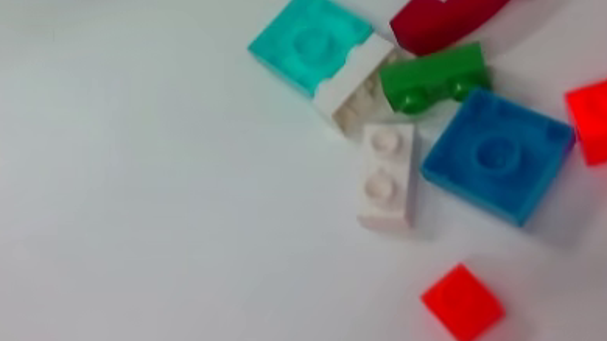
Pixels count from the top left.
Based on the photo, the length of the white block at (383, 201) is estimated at 3.2 centimeters.
